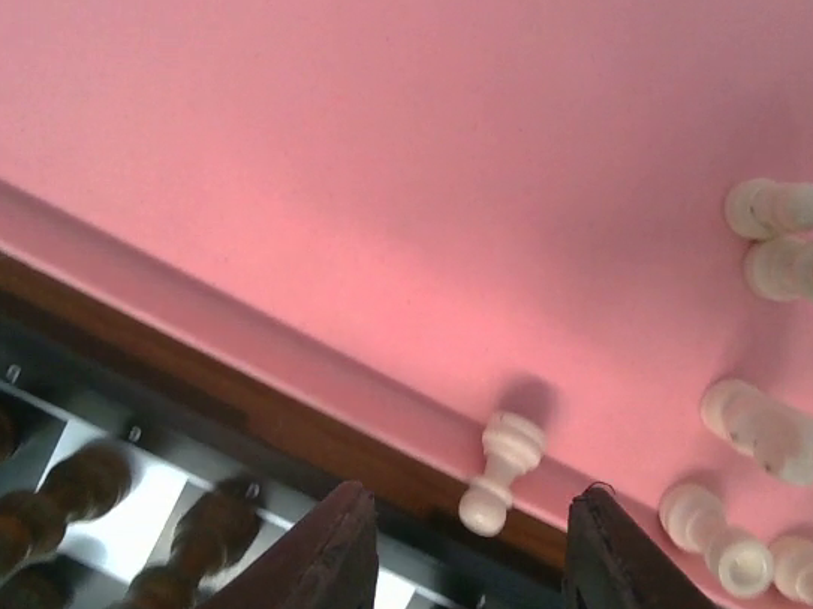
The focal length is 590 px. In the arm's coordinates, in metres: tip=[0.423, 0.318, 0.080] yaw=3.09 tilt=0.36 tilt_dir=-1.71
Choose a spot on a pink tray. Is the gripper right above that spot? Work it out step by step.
Pink tray: pixel (366, 132)
Where the gripper would land: (471, 416)
Offset right in the picture: about -0.027 m
Offset up in the picture: about 0.074 m
Picture right, in the arm's axes = (cos(yaw), sin(yaw)) = (cos(3.09), sin(3.09)) = (-0.999, 0.052)
Picture up, in the arm's axes = (-sin(yaw), cos(yaw)) = (-0.052, -0.999)
Move = offset right * picture right + offset up * picture up = -0.027 * (-0.999, 0.052) + 0.074 * (-0.052, -0.999) = (0.023, -0.075) m
Target = tip + move = (0.423, 0.318) + (0.023, -0.075) = (0.446, 0.243) m
Length of the move = sqrt(0.023^2 + (-0.075)^2) = 0.078 m
Lined up (within 0.02 m)? 0.078 >= 0.02, so no
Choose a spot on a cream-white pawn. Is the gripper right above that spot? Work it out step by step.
Cream-white pawn: pixel (497, 472)
Where the gripper would land: (471, 416)
Offset right in the picture: about 0.007 m
Offset up in the picture: about -0.010 m
Picture right, in the arm's axes = (cos(yaw), sin(yaw)) = (cos(3.09), sin(3.09)) = (-0.999, 0.052)
Picture up, in the arm's axes = (-sin(yaw), cos(yaw)) = (-0.052, -0.999)
Move = offset right * picture right + offset up * picture up = 0.007 * (-0.999, 0.052) + (-0.010) * (-0.052, -0.999) = (-0.006, 0.010) m
Target = tip + move = (0.423, 0.318) + (-0.006, 0.010) = (0.417, 0.328) m
Length of the move = sqrt((-0.006)^2 + 0.010^2) = 0.012 m
Lined up (within 0.02 m)? 0.012 < 0.02, so yes
